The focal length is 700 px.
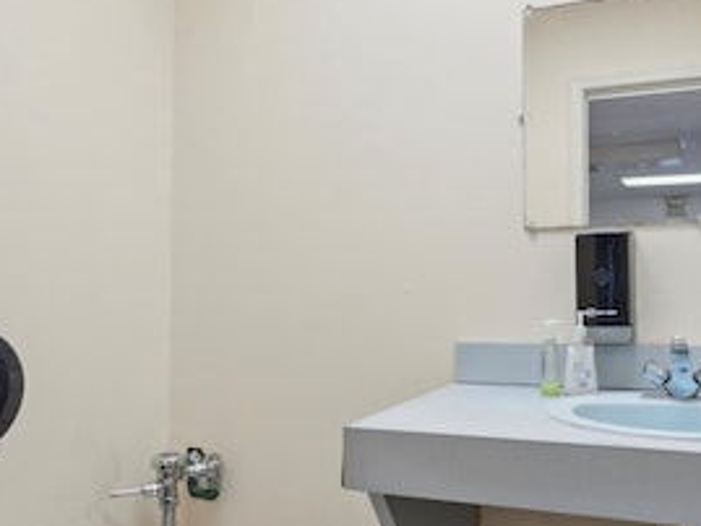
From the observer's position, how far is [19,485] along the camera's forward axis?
1.76 meters

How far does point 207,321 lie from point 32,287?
0.49 meters

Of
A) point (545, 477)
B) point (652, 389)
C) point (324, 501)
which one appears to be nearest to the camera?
point (545, 477)

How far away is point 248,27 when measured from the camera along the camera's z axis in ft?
7.01

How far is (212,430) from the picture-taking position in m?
2.12

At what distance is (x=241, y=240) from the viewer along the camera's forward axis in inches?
82.8

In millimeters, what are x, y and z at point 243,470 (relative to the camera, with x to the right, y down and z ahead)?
(-293, 605, 2068)

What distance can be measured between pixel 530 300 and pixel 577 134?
427 millimetres

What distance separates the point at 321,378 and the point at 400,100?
791mm

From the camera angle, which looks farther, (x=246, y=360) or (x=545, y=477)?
(x=246, y=360)

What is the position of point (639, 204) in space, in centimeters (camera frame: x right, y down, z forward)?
(70, -14, 159)

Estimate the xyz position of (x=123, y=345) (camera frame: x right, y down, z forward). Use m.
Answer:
(-0.61, 0.23, 2.05)

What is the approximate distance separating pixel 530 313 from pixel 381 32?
2.83 ft

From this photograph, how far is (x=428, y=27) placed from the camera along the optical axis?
1864 mm

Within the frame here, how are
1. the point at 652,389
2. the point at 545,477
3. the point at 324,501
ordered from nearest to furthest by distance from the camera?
the point at 545,477 < the point at 652,389 < the point at 324,501

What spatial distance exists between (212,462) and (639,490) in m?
1.36

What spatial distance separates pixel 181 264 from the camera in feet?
7.21

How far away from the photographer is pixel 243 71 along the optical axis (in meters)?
2.13

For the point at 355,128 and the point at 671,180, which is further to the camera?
the point at 355,128

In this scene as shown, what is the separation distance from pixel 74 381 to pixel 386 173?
97 cm

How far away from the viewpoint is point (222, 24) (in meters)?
2.18

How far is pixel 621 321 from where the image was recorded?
60.1 inches

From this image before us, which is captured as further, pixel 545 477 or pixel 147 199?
pixel 147 199
